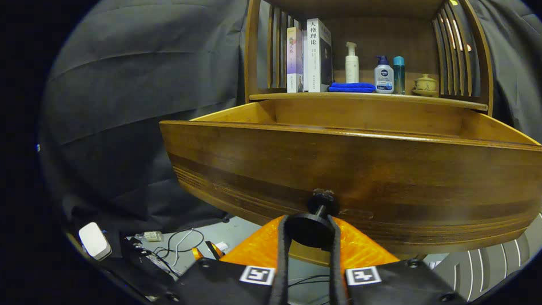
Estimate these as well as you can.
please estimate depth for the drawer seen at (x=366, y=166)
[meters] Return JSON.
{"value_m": 0.120}

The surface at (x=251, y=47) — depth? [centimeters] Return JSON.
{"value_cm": 40.2}

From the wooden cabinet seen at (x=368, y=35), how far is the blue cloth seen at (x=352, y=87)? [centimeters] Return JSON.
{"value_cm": 30.5}

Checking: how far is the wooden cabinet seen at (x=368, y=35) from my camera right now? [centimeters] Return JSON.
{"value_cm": 48.4}

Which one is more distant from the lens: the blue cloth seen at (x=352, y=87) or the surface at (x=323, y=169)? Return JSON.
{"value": "blue cloth seen at (x=352, y=87)"}

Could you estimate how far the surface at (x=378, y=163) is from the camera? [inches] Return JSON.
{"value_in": 4.5}

